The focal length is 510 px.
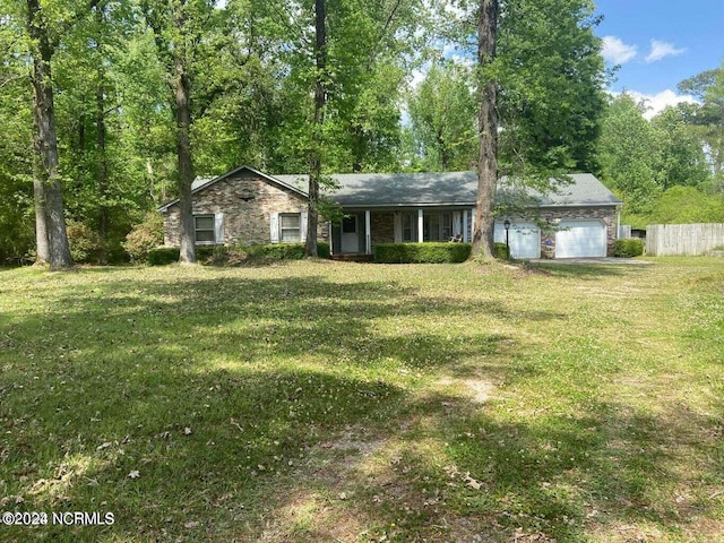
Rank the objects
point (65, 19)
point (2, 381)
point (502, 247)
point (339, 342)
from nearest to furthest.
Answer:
point (2, 381) → point (339, 342) → point (65, 19) → point (502, 247)

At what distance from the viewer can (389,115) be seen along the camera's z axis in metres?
27.2

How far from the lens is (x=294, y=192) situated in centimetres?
2366

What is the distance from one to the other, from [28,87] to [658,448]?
1959 centimetres

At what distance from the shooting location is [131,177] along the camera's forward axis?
26188 millimetres

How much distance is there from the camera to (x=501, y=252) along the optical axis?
21328mm

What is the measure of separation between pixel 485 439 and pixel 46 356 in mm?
4975

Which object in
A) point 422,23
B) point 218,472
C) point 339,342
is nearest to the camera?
point 218,472

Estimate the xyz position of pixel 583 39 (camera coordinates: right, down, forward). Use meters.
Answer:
(15.07, -15.84, 35.06)

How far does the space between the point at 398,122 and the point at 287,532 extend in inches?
1355

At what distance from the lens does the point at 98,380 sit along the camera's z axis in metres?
5.03

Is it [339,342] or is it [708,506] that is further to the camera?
[339,342]

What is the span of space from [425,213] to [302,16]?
1077 cm

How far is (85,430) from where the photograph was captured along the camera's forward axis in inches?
153

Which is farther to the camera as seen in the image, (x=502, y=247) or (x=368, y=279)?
(x=502, y=247)

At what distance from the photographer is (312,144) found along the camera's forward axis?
62.4 ft

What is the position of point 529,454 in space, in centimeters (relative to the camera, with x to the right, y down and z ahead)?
(118, 128, 362)

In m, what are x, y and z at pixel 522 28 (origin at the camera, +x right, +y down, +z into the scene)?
(5.52, -8.36, 17.73)

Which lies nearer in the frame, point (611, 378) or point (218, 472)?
point (218, 472)

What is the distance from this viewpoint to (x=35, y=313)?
28.3 feet

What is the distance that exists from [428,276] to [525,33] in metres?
9.77

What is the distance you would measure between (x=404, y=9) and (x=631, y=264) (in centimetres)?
1901

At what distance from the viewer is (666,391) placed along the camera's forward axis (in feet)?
16.1
